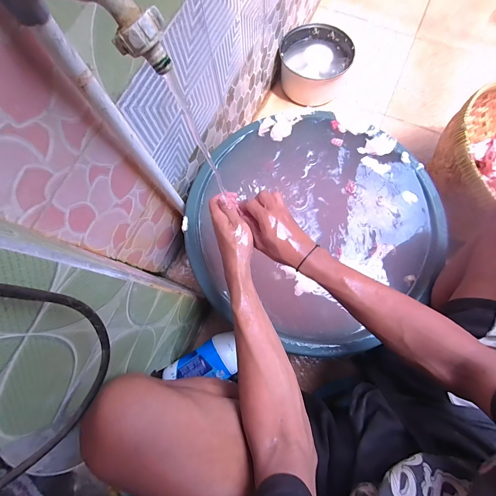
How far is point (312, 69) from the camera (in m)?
0.860
